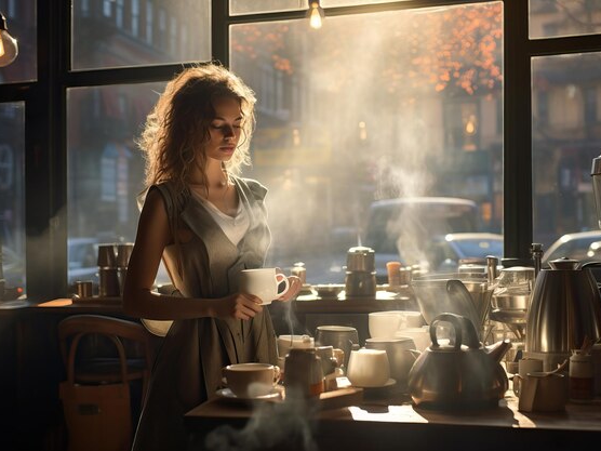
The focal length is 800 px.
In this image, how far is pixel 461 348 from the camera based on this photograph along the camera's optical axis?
1850mm

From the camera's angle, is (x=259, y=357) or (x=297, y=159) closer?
(x=259, y=357)

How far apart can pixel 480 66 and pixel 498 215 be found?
0.87 meters

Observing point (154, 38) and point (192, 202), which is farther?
point (154, 38)

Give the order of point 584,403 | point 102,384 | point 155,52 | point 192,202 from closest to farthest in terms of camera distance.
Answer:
point 584,403
point 192,202
point 102,384
point 155,52

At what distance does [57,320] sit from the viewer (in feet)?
14.8

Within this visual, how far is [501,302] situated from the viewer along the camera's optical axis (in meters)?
2.37

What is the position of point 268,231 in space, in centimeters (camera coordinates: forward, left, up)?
(261, 10, -2)

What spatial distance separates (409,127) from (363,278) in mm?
1115

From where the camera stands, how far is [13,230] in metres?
5.01

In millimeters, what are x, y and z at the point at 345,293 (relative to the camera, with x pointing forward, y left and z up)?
(4231, -237, -360)

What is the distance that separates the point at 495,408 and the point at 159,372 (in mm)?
1059

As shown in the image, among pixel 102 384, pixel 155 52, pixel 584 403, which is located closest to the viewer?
pixel 584 403

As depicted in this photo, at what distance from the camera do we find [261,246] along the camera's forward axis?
2.55 metres

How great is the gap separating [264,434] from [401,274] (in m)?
2.74

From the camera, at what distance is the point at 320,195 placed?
506 centimetres

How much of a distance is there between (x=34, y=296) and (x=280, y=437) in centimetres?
356

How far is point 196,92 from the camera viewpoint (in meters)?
2.56

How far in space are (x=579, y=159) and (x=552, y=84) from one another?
1.40ft

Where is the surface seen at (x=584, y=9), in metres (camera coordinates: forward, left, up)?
(4.19, -1.49, 1.13)

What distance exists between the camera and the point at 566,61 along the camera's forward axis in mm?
4242

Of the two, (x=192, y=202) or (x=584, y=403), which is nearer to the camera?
(x=584, y=403)

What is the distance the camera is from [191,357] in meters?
2.42
